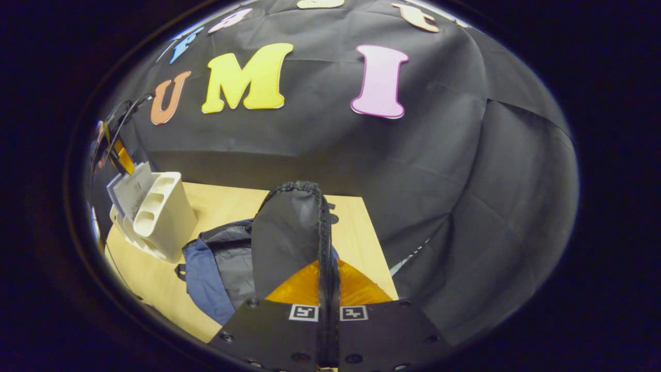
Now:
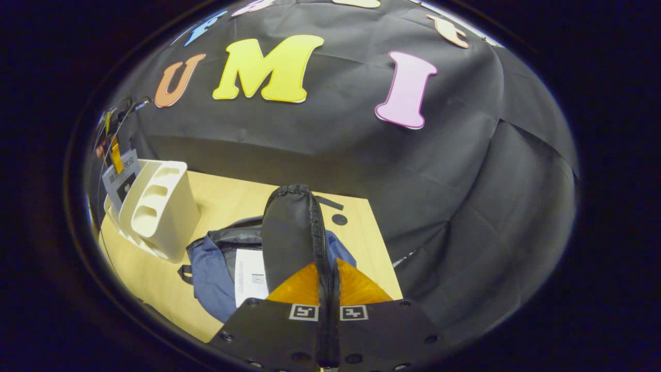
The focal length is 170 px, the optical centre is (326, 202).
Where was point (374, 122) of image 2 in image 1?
[352, 116]
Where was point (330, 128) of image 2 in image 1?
[310, 129]
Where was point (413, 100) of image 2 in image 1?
[388, 90]
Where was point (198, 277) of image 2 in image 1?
[190, 274]
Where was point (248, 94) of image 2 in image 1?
[232, 105]
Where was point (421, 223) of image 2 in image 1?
[421, 218]
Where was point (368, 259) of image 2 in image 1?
[360, 258]
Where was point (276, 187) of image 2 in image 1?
[268, 190]
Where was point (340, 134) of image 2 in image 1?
[321, 132]
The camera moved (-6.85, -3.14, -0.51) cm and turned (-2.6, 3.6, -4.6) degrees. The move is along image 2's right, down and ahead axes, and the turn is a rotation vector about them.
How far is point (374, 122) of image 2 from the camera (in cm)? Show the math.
Match in image 1: (352, 116)
Lens distortion: too large to triangulate
Depth ≈ 44.9 cm
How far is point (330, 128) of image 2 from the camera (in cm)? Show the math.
Match in image 1: (310, 129)
Lens distortion: too large to triangulate
Depth ≈ 47.6 cm
